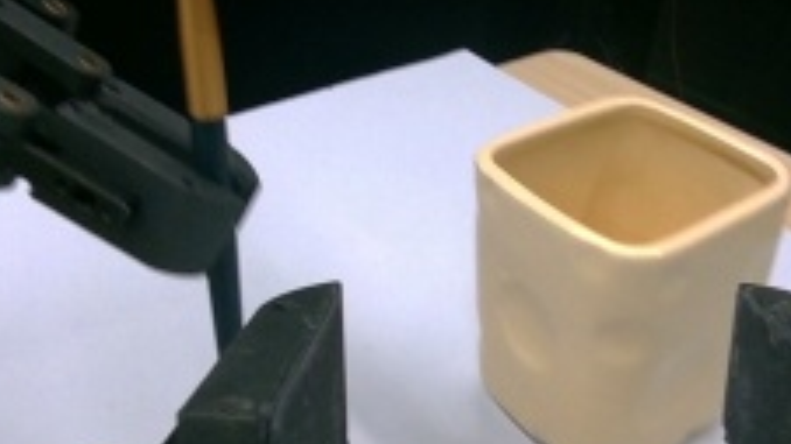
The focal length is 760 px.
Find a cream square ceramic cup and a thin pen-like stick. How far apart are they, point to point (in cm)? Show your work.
Cream square ceramic cup: pixel (631, 197), depth ≈ 30.0 cm
Thin pen-like stick: pixel (204, 89), depth ≈ 15.3 cm
Difference in the image plane ≈ 11.6 cm
Depth difference = 30.0 - 15.3 = 14.7 cm
Straight-line distance = √(difference in the image plane² + depth difference²) = √(11.6² + 14.7²) = 18.7 cm
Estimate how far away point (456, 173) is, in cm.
45.7
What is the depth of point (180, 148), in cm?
16.8
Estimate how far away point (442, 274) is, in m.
0.381
